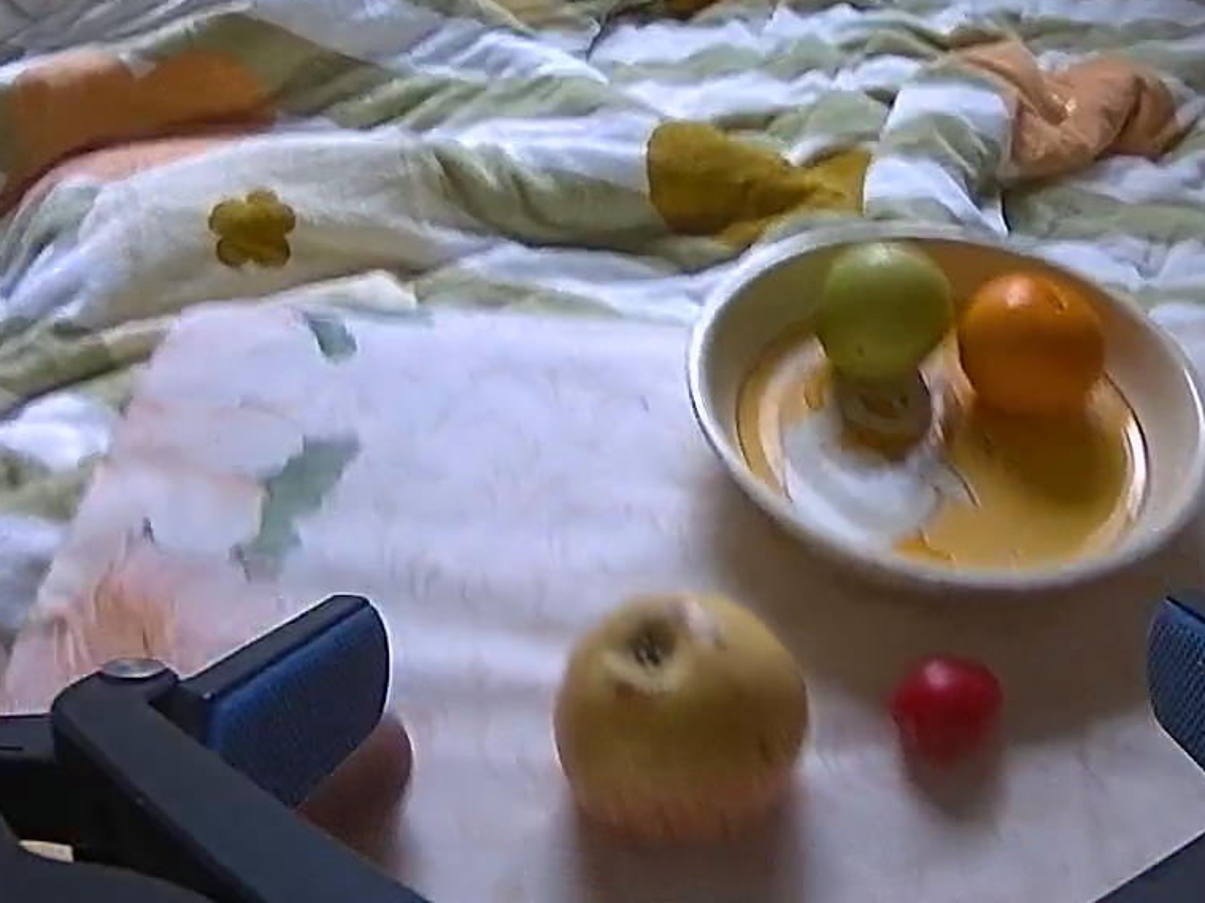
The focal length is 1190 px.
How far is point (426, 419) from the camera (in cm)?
43.5
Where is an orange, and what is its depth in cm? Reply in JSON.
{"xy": [1032, 340], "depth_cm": 42.8}
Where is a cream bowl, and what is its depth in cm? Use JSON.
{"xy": [1172, 483], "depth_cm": 40.4}
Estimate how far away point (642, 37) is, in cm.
113.0
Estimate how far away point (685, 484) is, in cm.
42.0
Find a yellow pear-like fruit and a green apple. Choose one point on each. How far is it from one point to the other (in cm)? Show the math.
Yellow pear-like fruit: at (683, 713), depth ≈ 28.5 cm
Green apple: at (886, 308), depth ≈ 43.8 cm
Difference in the image plane ≈ 12.3 cm
Depth difference = 43.8 - 28.5 = 15.3 cm
Straight-line distance = sqrt(difference in the image plane^2 + depth difference^2) = sqrt(12.3^2 + 15.3^2) = 19.6 cm
